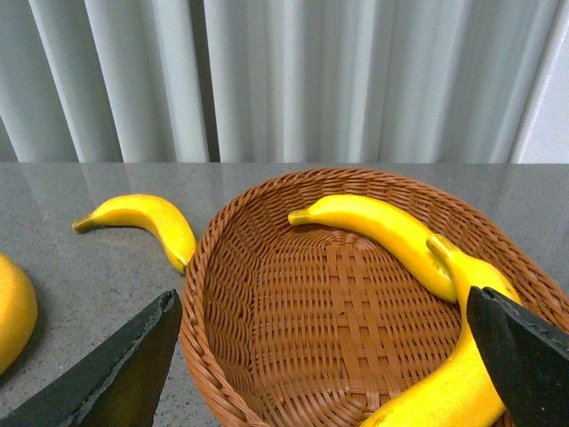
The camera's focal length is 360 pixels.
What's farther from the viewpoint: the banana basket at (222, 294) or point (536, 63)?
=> Point (536, 63) sits farther back.
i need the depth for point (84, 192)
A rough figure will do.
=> Roughly 0.53 meters.
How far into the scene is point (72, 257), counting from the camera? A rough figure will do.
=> Point (72, 257) sits about 0.38 meters away.
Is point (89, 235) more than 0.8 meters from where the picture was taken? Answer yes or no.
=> No.
